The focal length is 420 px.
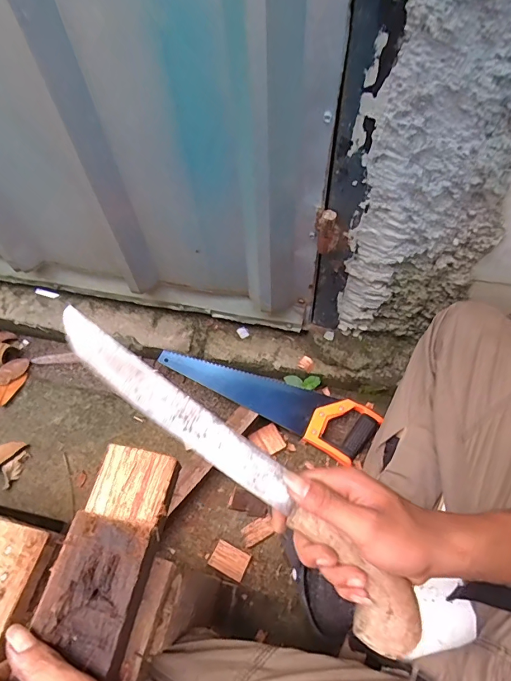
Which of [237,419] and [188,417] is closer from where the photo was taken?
[188,417]

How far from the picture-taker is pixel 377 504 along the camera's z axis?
304mm

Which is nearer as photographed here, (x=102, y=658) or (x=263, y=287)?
(x=102, y=658)

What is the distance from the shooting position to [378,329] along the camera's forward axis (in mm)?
793

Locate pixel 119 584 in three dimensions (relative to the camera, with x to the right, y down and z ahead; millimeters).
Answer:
(-93, 167, 290)

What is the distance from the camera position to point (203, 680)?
350mm

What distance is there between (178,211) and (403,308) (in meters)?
0.411

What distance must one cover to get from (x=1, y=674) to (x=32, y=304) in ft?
2.690

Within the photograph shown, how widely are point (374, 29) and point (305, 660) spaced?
59.9 cm

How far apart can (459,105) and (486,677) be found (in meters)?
0.543

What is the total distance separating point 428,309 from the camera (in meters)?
0.732

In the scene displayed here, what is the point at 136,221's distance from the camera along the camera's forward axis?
0.671 m

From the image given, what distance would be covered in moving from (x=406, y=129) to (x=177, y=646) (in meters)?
0.562

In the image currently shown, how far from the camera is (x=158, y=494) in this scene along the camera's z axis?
33.0cm

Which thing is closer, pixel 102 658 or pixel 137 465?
pixel 102 658

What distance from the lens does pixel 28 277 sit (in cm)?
91.7

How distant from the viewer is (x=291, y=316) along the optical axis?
0.820m

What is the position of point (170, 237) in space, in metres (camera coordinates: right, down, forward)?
(-0.138, -0.168, 0.691)

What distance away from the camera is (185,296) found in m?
0.836

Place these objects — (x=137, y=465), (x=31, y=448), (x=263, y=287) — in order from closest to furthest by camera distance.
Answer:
(x=137, y=465), (x=263, y=287), (x=31, y=448)

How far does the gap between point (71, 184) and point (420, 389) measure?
588mm

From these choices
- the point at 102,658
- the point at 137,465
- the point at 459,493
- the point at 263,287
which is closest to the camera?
the point at 102,658

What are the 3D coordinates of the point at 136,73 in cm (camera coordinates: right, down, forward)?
(-13.4, -30.1, 47.7)
